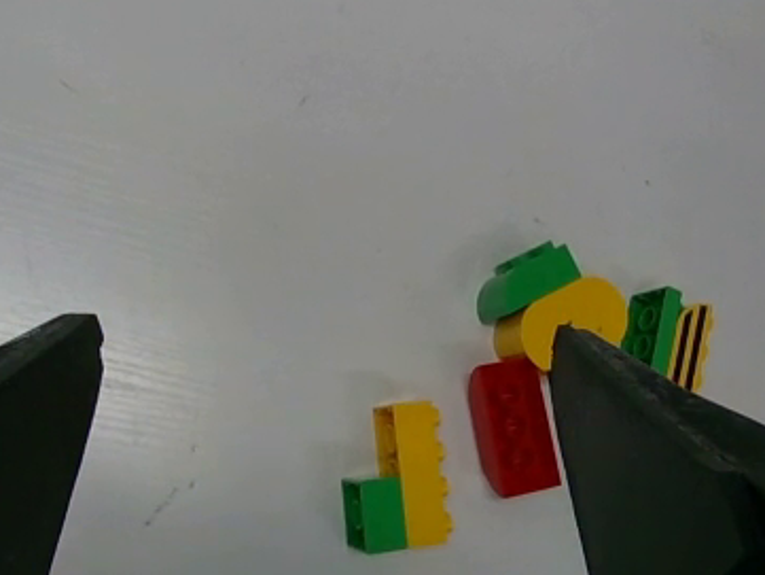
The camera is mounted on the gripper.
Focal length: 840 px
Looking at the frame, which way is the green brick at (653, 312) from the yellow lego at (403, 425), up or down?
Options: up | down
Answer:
up
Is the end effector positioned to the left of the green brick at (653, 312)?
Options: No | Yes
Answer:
Yes
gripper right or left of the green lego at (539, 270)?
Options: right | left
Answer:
left
